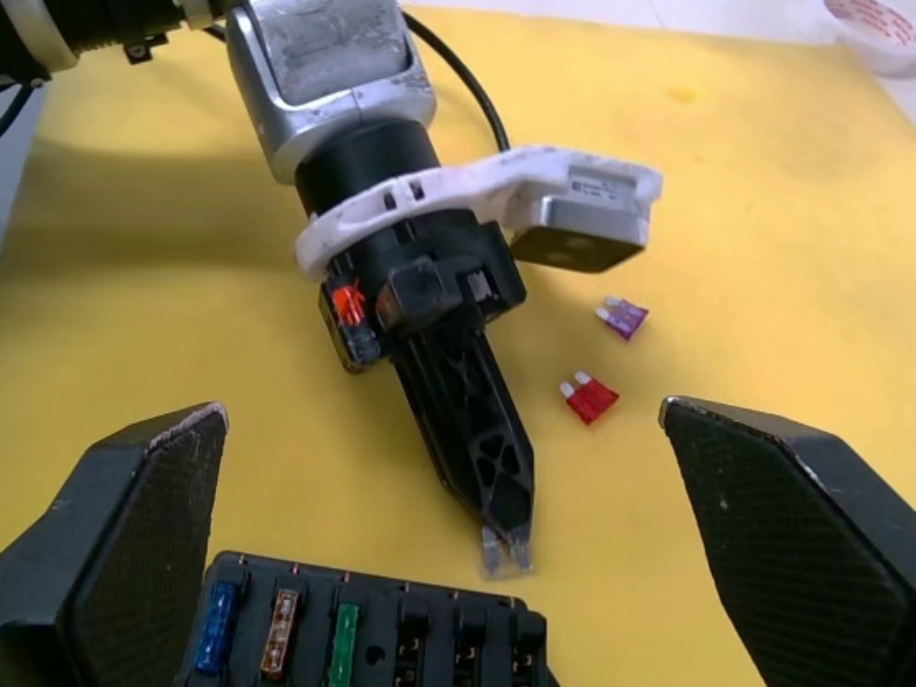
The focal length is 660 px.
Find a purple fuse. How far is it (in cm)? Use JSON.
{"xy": [623, 318], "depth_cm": 27.6}
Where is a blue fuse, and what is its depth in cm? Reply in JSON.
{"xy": [214, 646], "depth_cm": 15.3}
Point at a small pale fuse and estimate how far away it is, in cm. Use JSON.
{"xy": [506, 549], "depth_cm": 20.8}
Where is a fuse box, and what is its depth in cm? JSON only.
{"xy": [364, 677], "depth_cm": 16.0}
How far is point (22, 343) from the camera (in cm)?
22.1
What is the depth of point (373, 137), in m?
0.201
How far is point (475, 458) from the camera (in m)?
0.201
